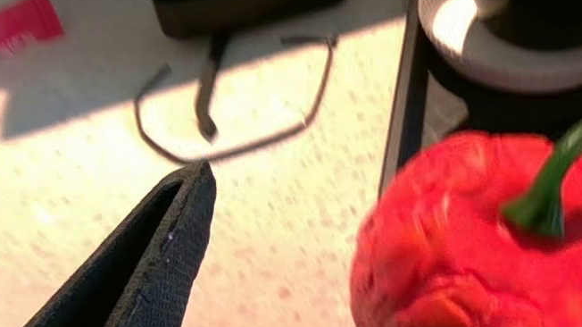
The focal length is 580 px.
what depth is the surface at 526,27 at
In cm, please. 30 centimetres or so.
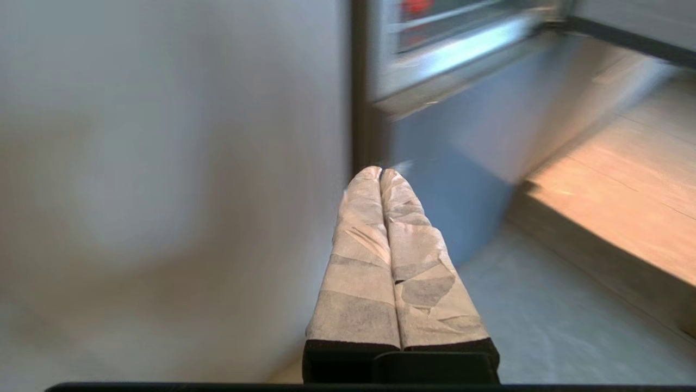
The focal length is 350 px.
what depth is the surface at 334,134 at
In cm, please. 63 centimetres or so.
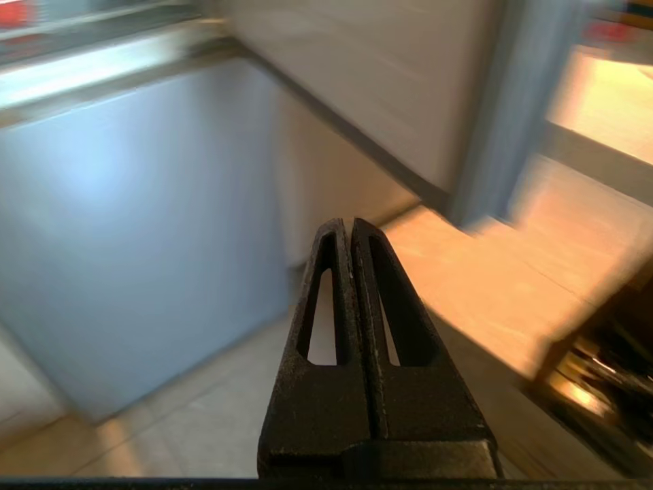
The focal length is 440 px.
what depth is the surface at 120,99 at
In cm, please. 68 centimetres or so.
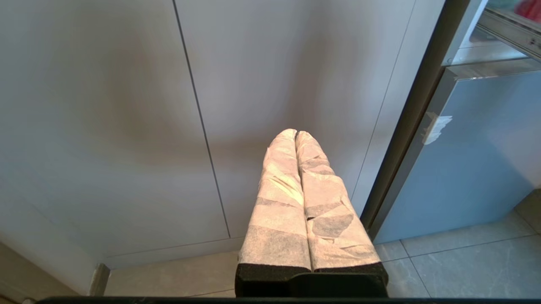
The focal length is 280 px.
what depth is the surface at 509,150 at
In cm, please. 83 centimetres or so.
